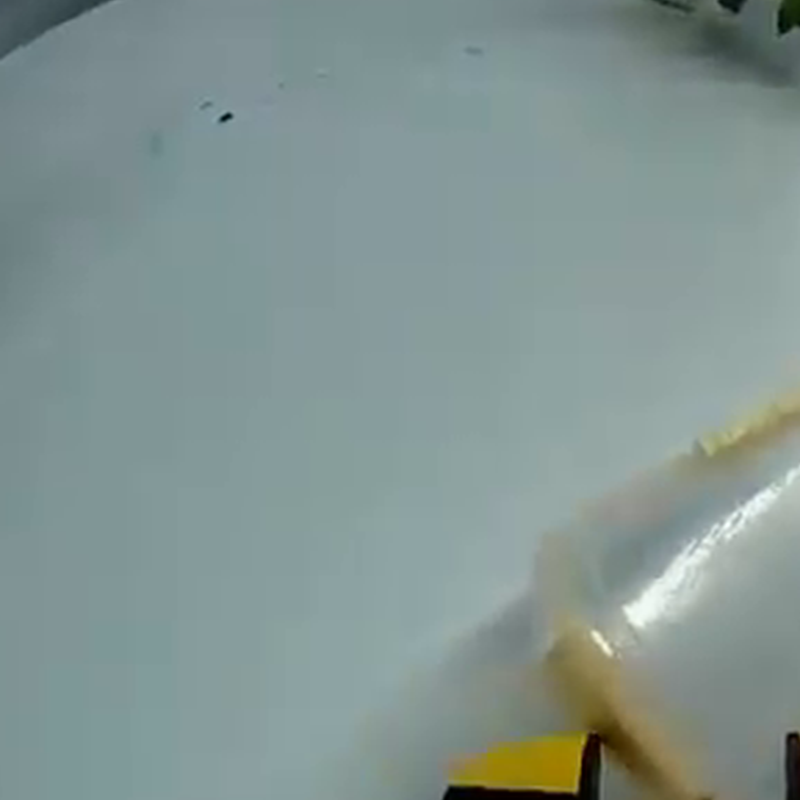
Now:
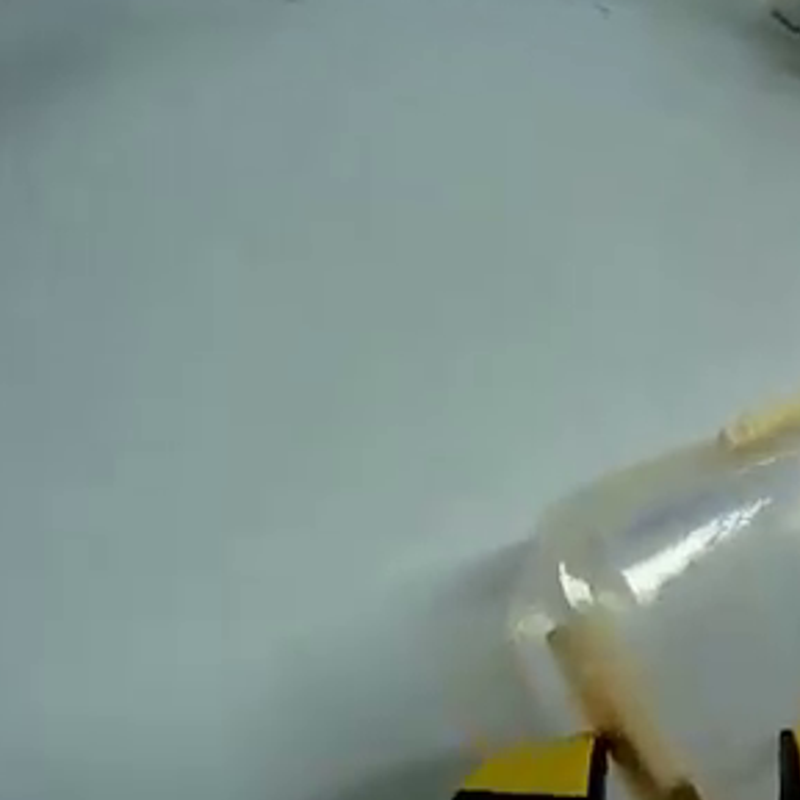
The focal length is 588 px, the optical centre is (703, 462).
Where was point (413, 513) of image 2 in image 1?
[431, 643]
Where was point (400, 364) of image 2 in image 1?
[373, 499]
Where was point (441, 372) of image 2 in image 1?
[415, 494]
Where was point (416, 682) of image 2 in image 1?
hidden
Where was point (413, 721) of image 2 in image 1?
out of view
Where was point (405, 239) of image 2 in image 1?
[341, 367]
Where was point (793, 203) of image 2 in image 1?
[720, 191]
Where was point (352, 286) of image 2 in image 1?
[305, 434]
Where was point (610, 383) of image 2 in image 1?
[583, 448]
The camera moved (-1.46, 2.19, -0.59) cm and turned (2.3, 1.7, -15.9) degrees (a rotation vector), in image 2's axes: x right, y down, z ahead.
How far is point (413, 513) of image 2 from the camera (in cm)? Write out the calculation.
Same point in image 1: (431, 643)
Lens distortion: too large to triangulate
Estimated depth: about 17.3 cm
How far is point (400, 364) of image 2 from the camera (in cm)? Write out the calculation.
Same point in image 1: (373, 499)
Lens distortion: too large to triangulate
Estimated depth: about 18.9 cm
